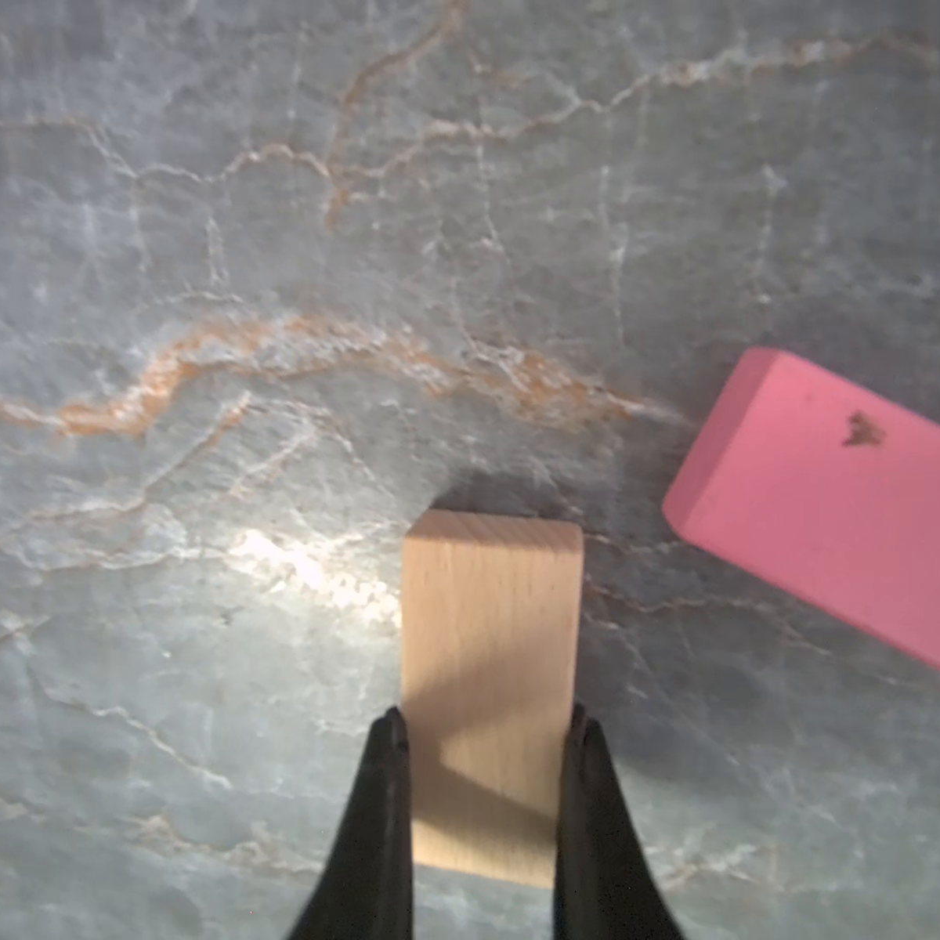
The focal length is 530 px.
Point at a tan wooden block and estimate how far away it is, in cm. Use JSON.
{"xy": [491, 576], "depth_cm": 8.4}
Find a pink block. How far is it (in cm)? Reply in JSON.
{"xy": [888, 520], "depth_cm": 7.3}
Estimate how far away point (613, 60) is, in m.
0.080
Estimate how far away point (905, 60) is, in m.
0.075
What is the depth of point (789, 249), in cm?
8.2
